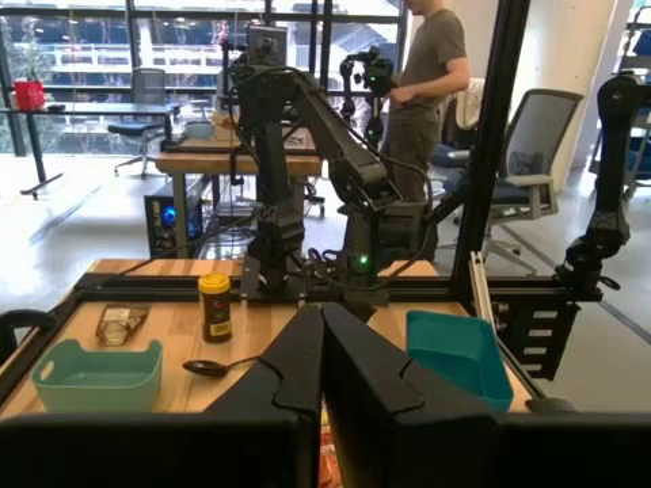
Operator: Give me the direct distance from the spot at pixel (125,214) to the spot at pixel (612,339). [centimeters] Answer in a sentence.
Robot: The estimated distance from the spot at pixel (612,339) to the spot at pixel (125,214) is 341.1 centimeters.
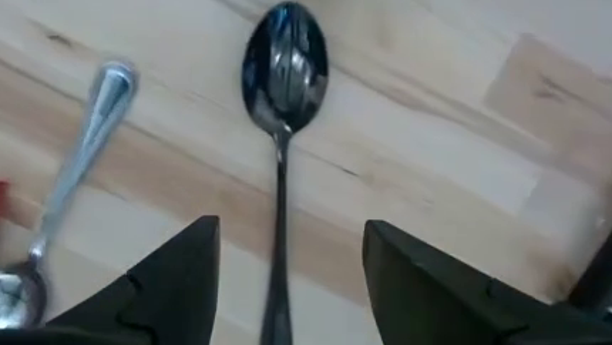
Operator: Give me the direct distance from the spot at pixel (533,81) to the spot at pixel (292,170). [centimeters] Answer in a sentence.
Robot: The estimated distance from the spot at pixel (292,170) to the spot at pixel (533,81) is 13.9 centimeters.
